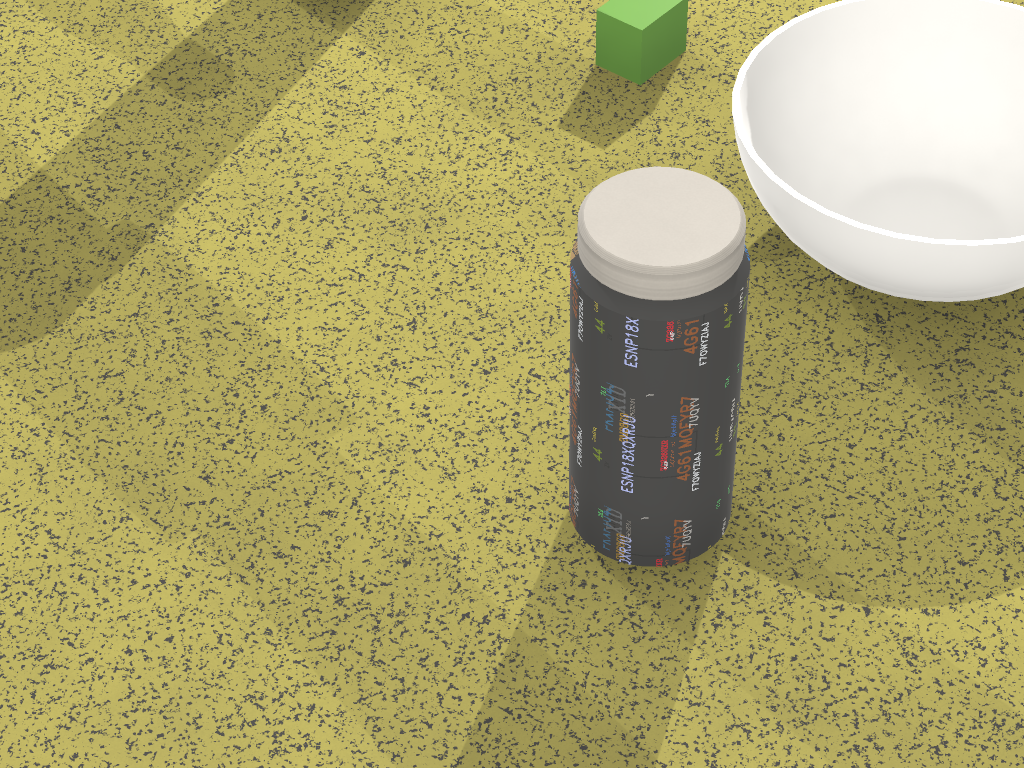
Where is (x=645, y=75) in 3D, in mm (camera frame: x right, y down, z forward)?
(63, -145, 1052)

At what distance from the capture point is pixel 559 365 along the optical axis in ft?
2.999

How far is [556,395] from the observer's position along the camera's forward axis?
90.1cm

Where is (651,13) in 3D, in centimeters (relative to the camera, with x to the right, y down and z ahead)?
(6.5, -17.2, 104.0)

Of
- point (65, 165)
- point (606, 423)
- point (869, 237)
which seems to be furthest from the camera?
point (65, 165)

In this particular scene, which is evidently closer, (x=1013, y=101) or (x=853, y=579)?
(x=853, y=579)

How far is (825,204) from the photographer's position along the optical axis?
3.204 feet

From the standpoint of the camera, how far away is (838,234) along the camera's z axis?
0.881 metres

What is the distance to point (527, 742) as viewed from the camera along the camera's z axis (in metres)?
0.777

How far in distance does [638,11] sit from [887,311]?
0.203 m

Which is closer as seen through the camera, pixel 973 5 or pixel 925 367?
pixel 925 367

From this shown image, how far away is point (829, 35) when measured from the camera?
0.985 meters

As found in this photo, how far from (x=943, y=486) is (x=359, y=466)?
22.6cm

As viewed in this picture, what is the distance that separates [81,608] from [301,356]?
6.01 inches

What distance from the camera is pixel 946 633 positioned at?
0.809 metres

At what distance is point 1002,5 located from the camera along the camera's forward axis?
0.978m

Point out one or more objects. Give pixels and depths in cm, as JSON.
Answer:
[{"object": "block", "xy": [640, 36], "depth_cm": 103.3}, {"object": "jar", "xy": [656, 364], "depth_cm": 75.6}]

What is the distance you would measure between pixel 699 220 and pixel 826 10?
0.265m
